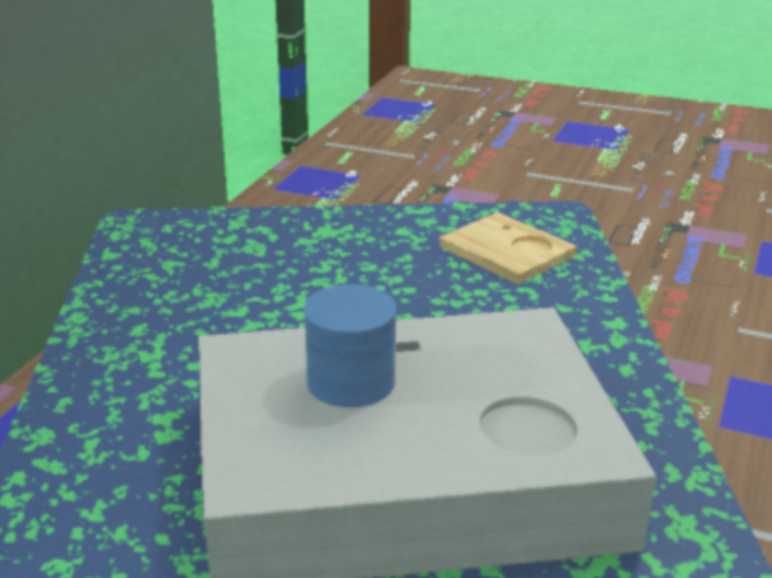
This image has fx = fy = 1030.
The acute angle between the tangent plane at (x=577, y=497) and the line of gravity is 0 degrees.
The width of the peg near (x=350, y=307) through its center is 48 millimeters.
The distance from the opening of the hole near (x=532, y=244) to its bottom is 5 millimeters.
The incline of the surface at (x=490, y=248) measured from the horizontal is 1 degree.
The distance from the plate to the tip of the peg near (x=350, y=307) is 47 millimeters.
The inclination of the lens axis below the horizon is 30 degrees.
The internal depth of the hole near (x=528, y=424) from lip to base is 5 millimeters.
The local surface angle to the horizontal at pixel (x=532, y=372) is 0 degrees.
